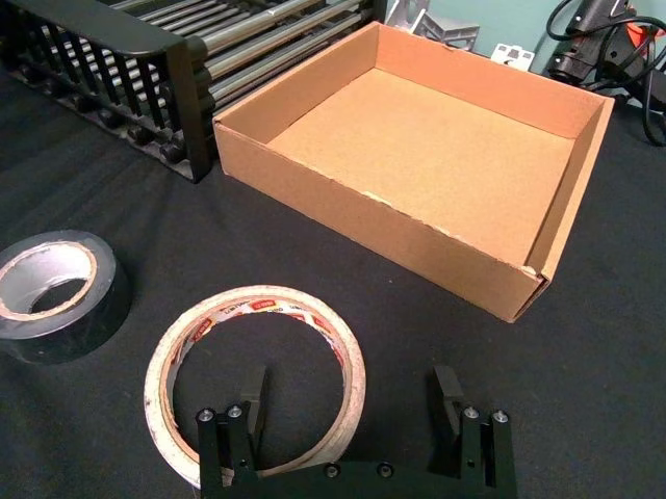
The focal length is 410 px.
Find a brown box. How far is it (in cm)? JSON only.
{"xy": [447, 158], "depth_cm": 29.6}
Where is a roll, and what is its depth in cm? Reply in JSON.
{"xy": [60, 333], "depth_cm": 17.1}
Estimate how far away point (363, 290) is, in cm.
21.9
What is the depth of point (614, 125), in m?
0.345
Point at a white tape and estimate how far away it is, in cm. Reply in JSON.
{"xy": [236, 301], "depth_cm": 20.4}
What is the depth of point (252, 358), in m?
0.191
